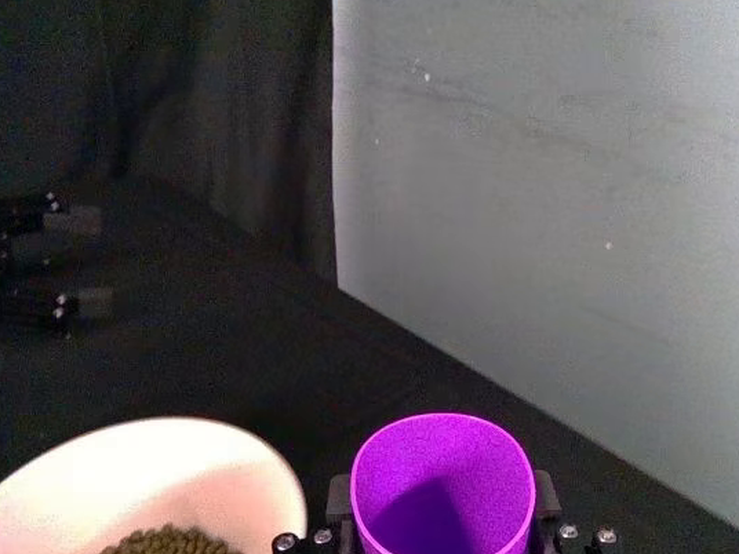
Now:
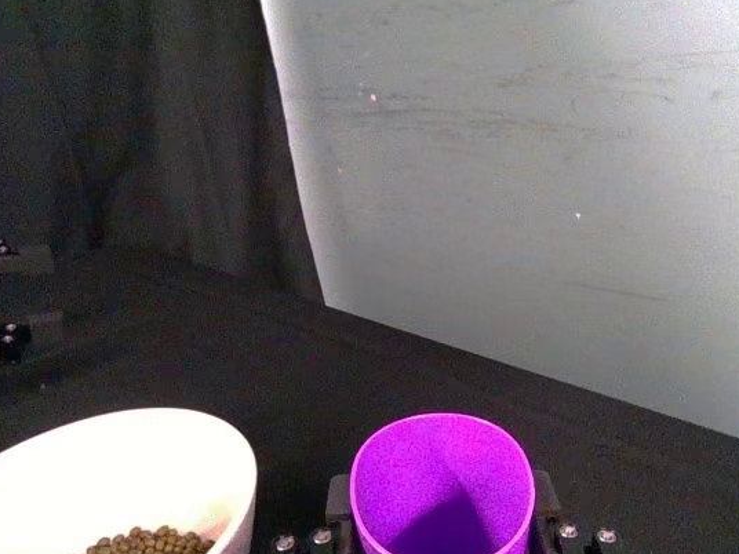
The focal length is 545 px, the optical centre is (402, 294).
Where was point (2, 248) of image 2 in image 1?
[54, 205]
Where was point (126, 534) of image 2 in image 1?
[157, 529]
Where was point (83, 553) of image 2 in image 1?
[117, 543]
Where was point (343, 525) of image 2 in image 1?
on the gripper
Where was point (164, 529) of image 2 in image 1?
[194, 532]
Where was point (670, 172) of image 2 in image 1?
[711, 228]
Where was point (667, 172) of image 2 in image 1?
[708, 227]
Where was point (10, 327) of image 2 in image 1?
[60, 299]
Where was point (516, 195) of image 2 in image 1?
[551, 210]
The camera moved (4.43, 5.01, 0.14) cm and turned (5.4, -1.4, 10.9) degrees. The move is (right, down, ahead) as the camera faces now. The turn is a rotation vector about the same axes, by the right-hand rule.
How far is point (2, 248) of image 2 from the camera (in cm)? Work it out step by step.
Match in image 1: (54, 205)
Lens distortion: small
Without the rotation = (54, 205) rotated by (-5.4, 1.4, -10.9) degrees = (69, 322)
Shift in y = 322 - 248 = 74 px
Pixels from centre = 322 - 294 = 28 px
Depth = (focal length × move down - pixels from centre × move ahead) / shift = (545 × 5.01 - 28 × 0.14) / 74 = (2730.45 - 3.92) / 74 = 2726.53 / 74 = 36.8 cm
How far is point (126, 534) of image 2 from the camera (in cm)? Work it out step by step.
Match in image 1: (157, 529)
Lens distortion: small
Without the rotation = (157, 529) rotated by (-5.4, 1.4, -10.9) degrees = (216, 633)
Shift in y = 633 - 534 = 99 px
Pixels from centre = 633 - 294 = 339 px
Depth = (focal length × move down - pixels from centre × move ahead) / shift = (545 × 5.01 - 339 × 0.14) / 99 = (2730.45 - 47.46) / 99 = 2682.99 / 99 = 27.1 cm
